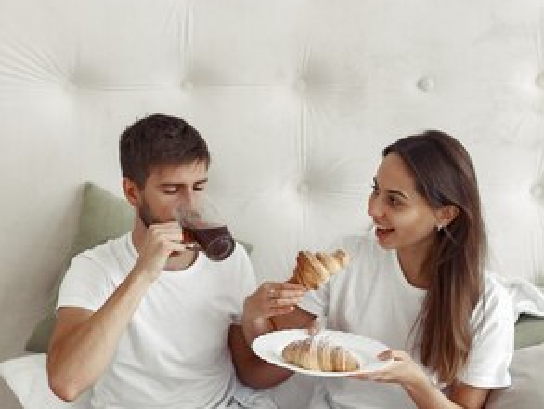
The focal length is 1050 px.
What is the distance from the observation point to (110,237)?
2112 millimetres

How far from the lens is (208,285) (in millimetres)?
1952

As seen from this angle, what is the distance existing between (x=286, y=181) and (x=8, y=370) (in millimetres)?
690

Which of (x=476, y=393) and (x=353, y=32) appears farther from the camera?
(x=353, y=32)

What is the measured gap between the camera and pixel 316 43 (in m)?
2.16

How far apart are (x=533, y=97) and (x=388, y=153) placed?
440 millimetres

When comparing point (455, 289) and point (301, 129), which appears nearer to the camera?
point (455, 289)

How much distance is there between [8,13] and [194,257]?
67cm

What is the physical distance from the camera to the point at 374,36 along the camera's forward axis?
2.15 metres

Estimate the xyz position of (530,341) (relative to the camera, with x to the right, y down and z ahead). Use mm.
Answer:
(477, 254, 1974)

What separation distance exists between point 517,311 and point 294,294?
0.48 meters

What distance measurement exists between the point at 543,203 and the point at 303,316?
609 millimetres

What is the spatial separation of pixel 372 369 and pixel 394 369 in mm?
44

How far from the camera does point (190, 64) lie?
2179mm

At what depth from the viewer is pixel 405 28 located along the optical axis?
2143 millimetres

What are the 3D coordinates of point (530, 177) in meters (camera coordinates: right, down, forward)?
(0.52, -0.05, 2.18)

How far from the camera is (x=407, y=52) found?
7.04 ft

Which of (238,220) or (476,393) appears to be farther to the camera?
(238,220)

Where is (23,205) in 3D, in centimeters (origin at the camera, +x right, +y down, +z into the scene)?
(-53, 0, 222)

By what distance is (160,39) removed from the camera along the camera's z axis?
2.16m

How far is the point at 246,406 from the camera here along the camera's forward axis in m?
2.00
